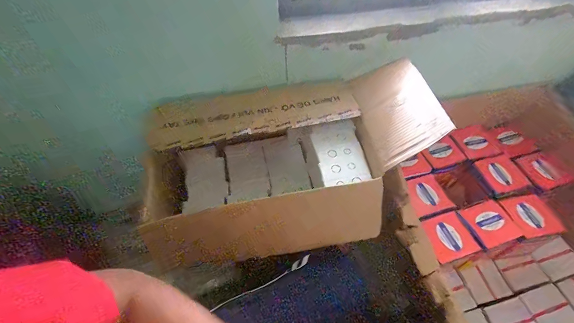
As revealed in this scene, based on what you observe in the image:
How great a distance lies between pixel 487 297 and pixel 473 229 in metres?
0.21

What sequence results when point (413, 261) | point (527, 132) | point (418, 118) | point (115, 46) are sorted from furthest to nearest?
1. point (527, 132)
2. point (413, 261)
3. point (418, 118)
4. point (115, 46)

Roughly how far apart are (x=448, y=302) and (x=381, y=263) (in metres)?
0.16

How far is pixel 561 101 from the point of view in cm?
90.0

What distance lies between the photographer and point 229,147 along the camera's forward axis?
0.67 m

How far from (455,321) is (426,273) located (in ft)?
0.33

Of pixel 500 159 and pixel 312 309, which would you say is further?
pixel 500 159

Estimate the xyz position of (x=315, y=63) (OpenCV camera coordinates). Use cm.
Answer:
(6.8, -23.6, 71.0)

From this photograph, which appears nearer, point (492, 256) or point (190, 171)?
point (190, 171)

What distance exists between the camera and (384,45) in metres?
0.74

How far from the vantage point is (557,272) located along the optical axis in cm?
91.7

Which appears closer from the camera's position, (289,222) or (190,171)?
(289,222)

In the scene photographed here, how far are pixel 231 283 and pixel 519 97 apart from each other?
1.03 metres

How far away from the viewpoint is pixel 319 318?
1.948ft

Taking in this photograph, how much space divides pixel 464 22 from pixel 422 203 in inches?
19.74

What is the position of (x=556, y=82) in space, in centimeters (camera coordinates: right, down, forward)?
(81.3, -23.7, 89.2)

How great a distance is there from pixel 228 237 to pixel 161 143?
0.759 feet

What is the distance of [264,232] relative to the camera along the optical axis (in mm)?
583

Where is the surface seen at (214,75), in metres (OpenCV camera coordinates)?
(-0.136, -0.160, 0.555)

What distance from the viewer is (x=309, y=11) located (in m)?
0.72

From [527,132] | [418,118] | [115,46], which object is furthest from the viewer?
[527,132]

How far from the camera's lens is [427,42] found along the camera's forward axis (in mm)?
782

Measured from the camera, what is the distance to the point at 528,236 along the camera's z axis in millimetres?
833
